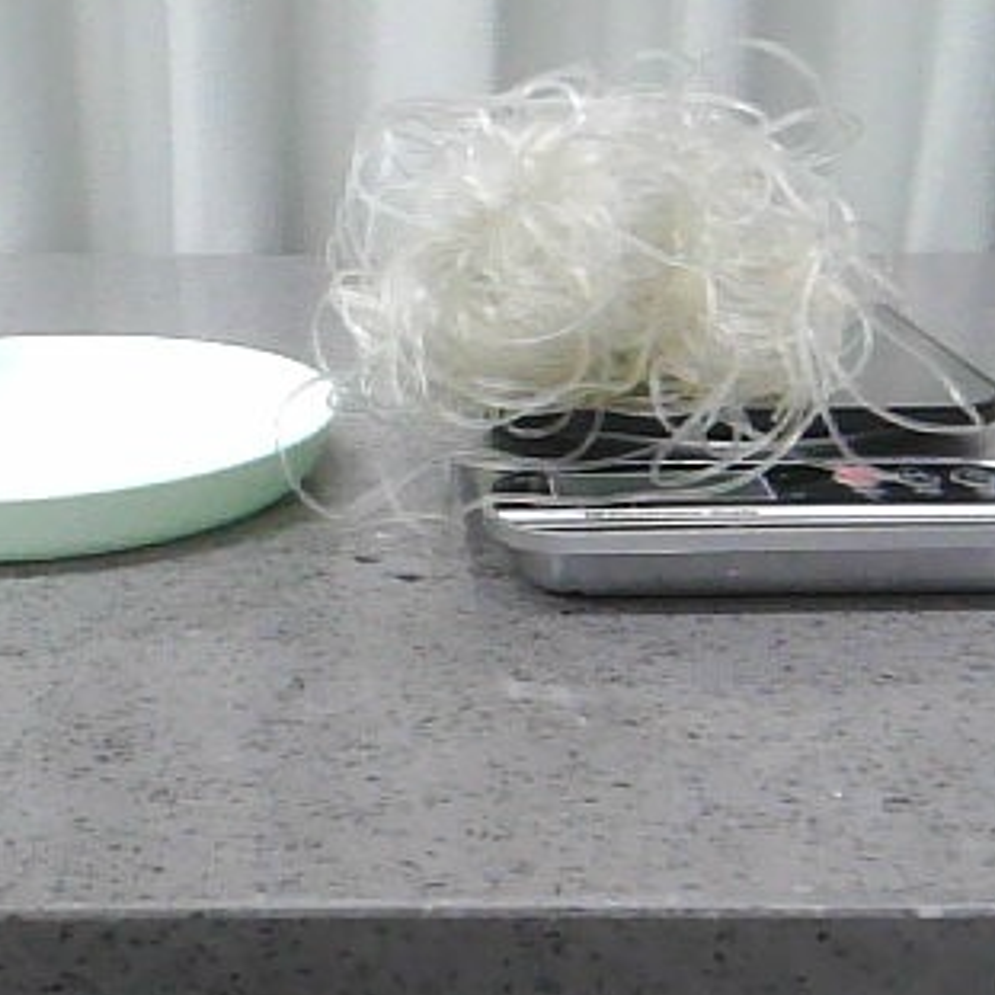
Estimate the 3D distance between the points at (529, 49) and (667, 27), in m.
0.081
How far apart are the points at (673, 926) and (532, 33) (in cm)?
73.5
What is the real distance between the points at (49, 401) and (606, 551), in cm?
26.2
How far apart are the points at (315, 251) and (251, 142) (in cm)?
9.6
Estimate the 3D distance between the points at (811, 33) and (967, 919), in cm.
74.0
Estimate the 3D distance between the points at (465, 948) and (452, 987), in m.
0.008
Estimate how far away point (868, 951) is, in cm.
26.0
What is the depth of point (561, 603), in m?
0.377
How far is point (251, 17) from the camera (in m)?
0.816
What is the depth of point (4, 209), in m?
0.843
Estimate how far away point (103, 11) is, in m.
0.882
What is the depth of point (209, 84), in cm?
81.3
